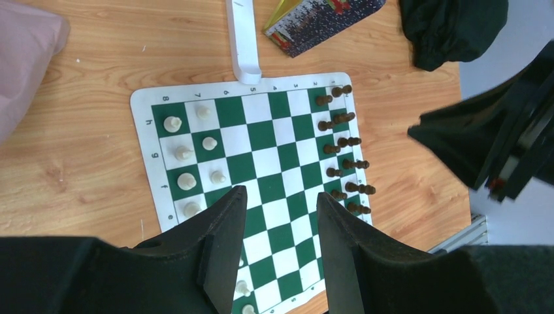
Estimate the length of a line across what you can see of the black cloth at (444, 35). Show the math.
True size ≈ 17.0 cm
Opposite edges: (405, 35), (496, 35)
Apparent size = 496 − 405 = 91 px
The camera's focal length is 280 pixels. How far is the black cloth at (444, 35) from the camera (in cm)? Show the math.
Distance = focal length × true size / apparent size = 280 × 17.0 / 91 = 52.3 cm
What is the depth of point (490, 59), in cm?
65.3
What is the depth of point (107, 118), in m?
0.292
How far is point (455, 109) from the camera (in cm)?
23.8
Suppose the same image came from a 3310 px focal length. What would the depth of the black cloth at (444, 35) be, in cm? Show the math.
Distance = focal length × true size / apparent size = 3310 × 17.0 / 91 = 618.4 cm
